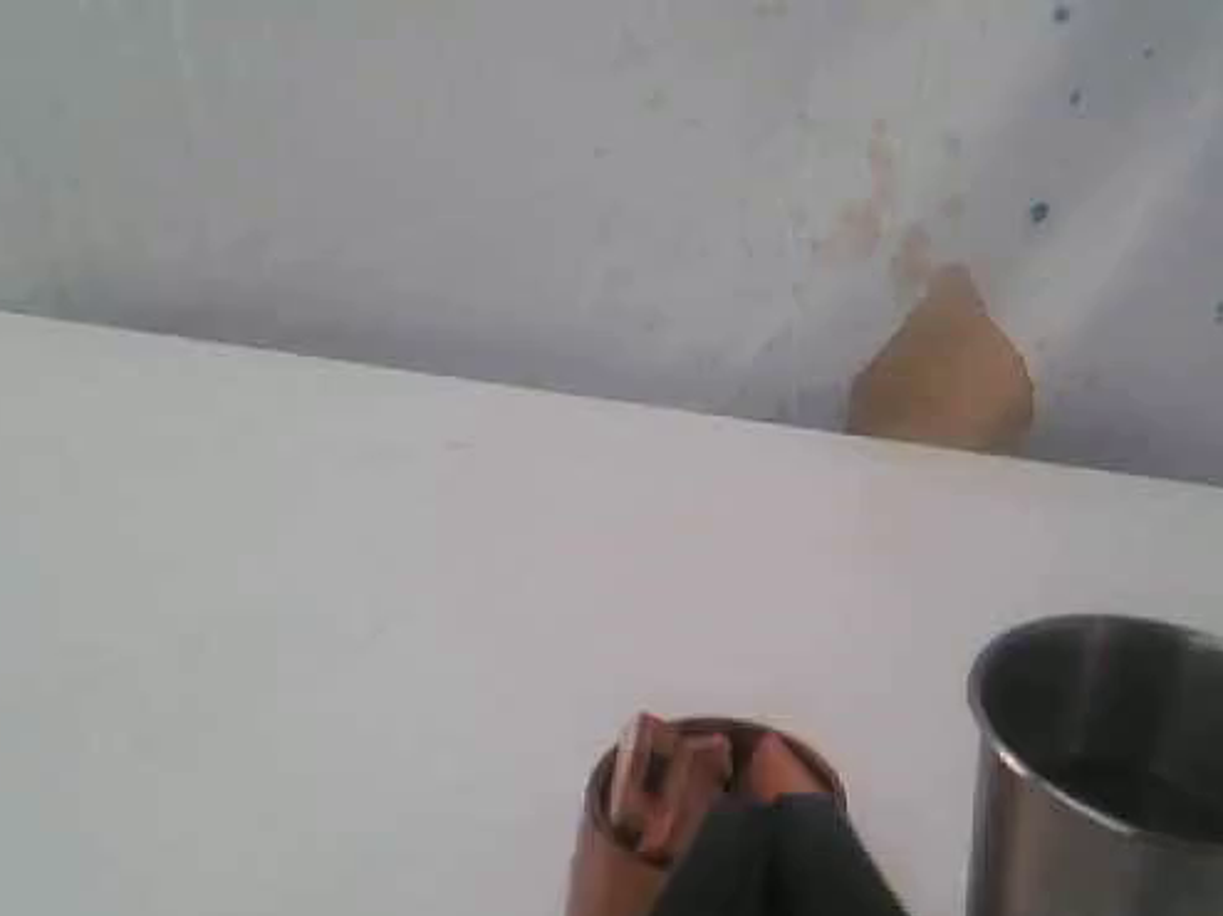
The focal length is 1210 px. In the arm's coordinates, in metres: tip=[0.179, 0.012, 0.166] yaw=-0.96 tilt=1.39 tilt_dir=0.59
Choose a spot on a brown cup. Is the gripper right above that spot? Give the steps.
Brown cup: pixel (607, 890)
Where the gripper would land: below the picture
Offset right in the picture: about -0.022 m
Offset up in the picture: about 0.120 m
Picture right, in the arm's axes = (cos(yaw), sin(yaw)) = (cos(-0.96), sin(-0.96)) = (0.574, -0.819)
Picture up, in the arm's axes = (-sin(yaw), cos(yaw)) = (0.819, 0.574)
Move = offset right * picture right + offset up * picture up = -0.022 * (0.574, -0.819) + 0.120 * (0.819, 0.574) = (0.086, 0.087) m
New position = tip + move = (0.179, 0.012) + (0.086, 0.087) = (0.265, 0.099) m
Length of the move = sqrt(0.086^2 + 0.087^2) = 0.122 m
Lined up (within 0.02 m)? 0.122 >= 0.02, so no
